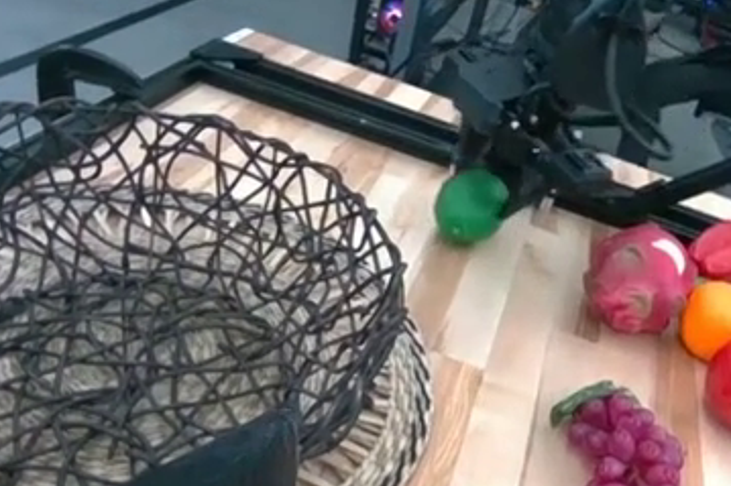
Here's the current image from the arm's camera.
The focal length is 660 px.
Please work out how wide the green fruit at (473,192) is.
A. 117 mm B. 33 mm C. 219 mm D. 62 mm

D

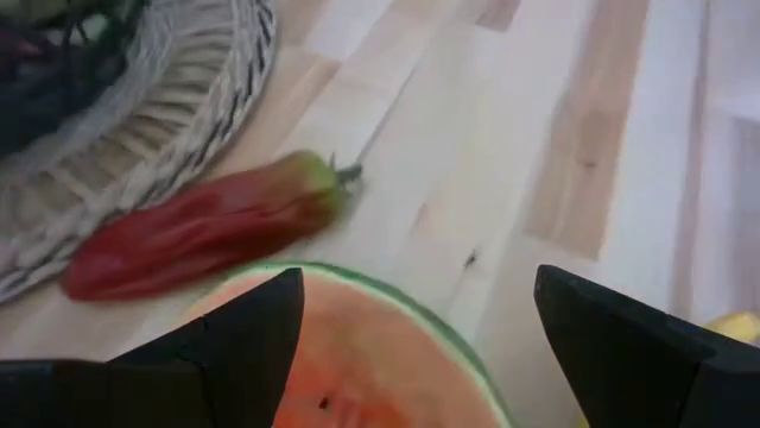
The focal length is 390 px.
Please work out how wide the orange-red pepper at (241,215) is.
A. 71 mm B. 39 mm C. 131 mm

B

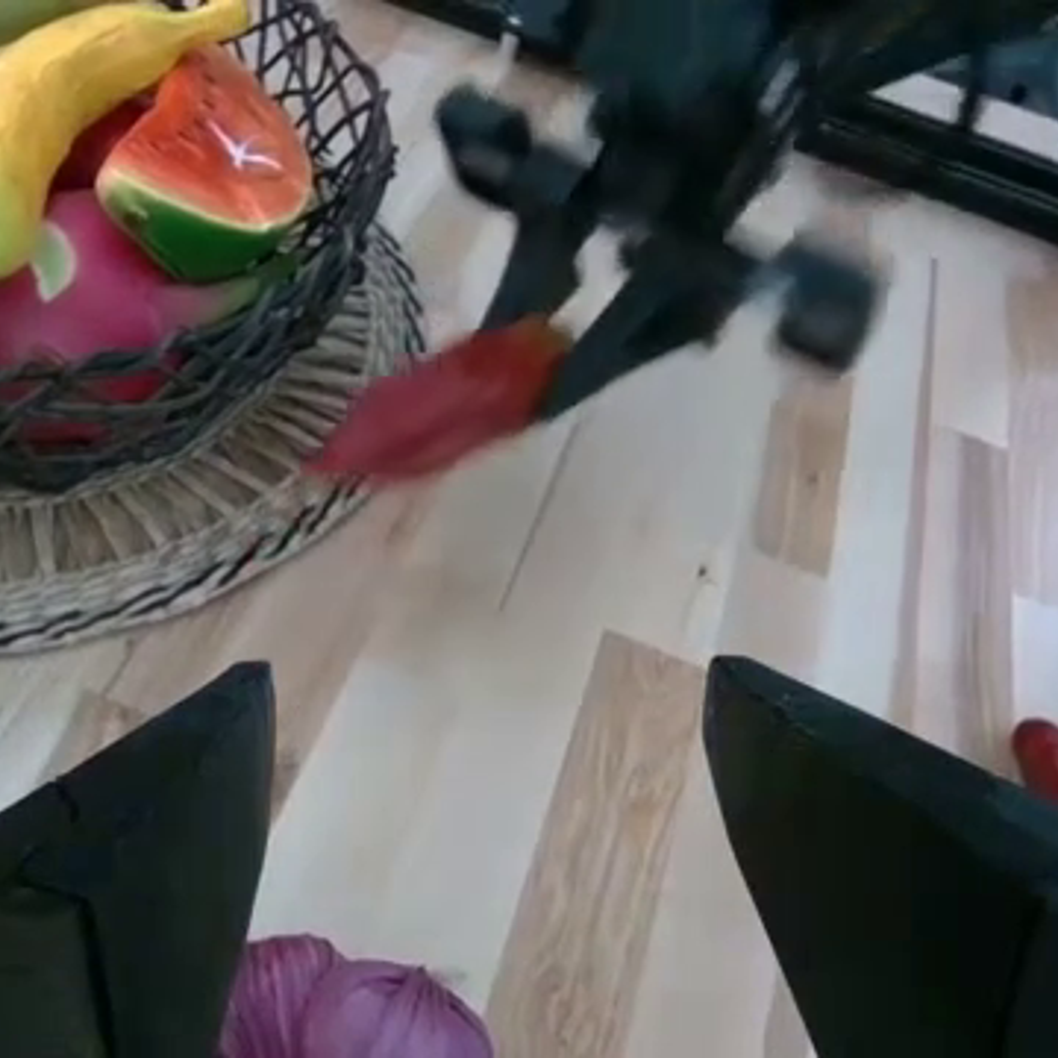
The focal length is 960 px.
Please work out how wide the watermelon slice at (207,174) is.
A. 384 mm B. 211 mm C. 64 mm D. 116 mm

C

